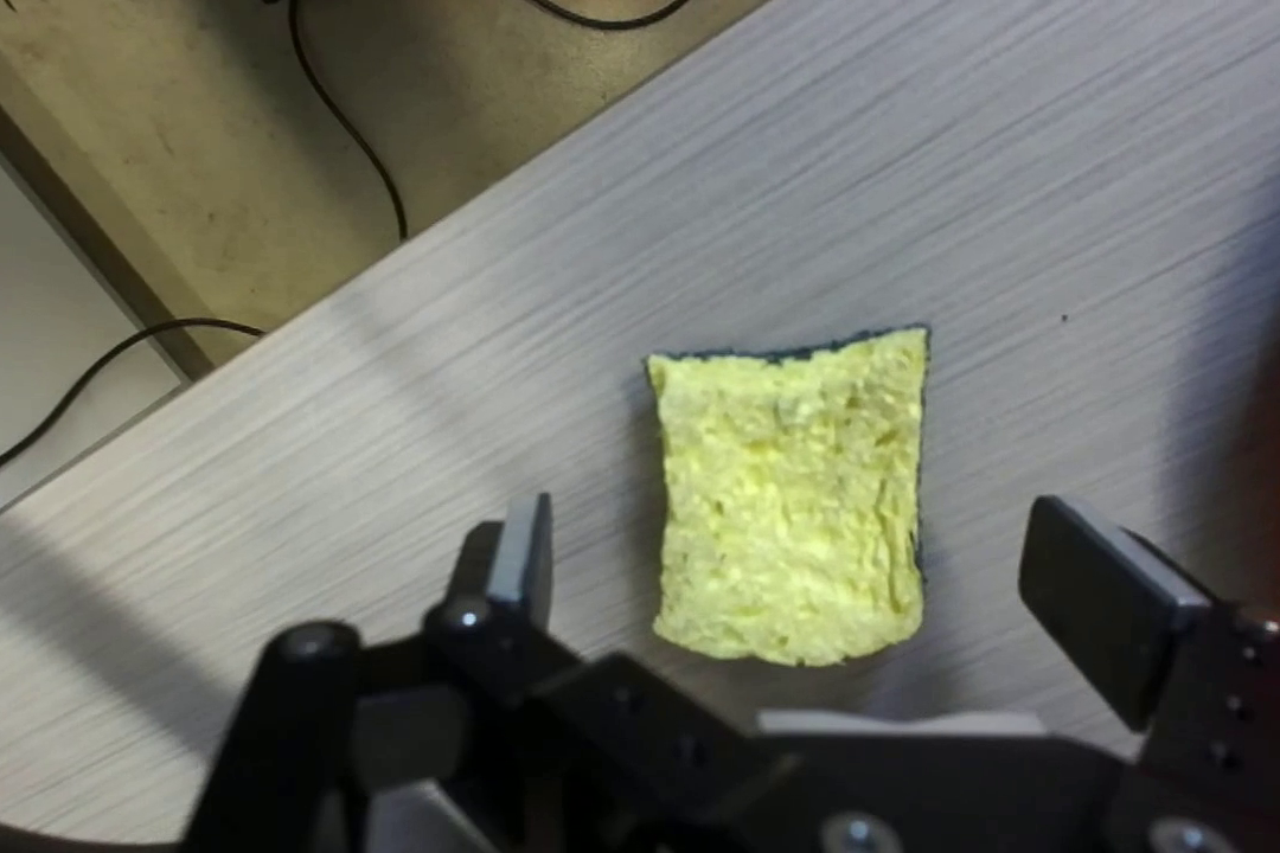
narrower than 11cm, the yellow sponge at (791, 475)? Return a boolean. True
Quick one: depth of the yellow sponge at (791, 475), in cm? Its depth is about 16.2cm.
